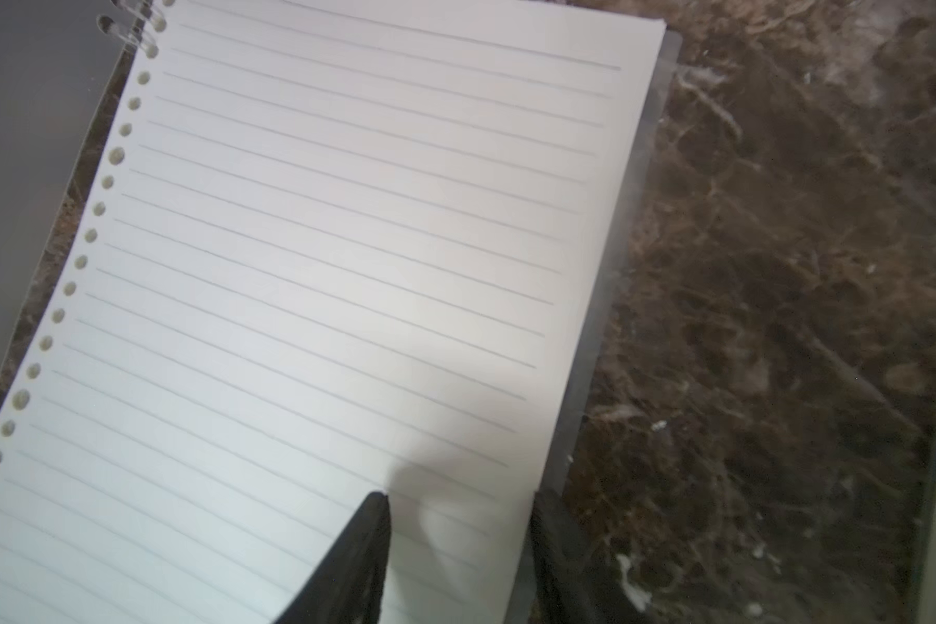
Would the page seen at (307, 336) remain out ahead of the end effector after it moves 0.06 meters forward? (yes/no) No
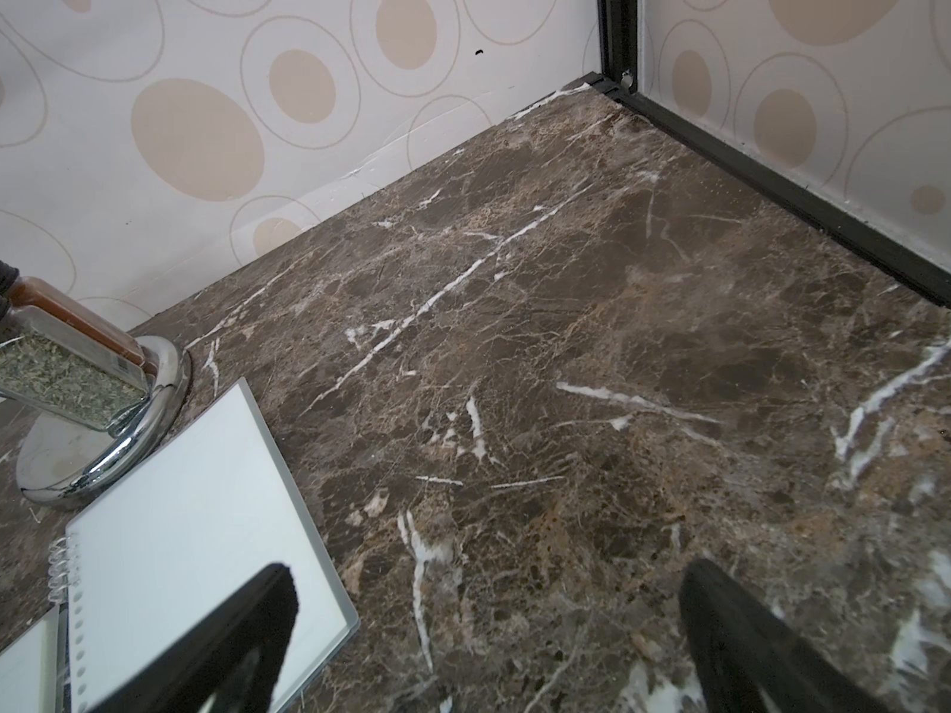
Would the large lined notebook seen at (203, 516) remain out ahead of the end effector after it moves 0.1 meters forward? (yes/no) Yes
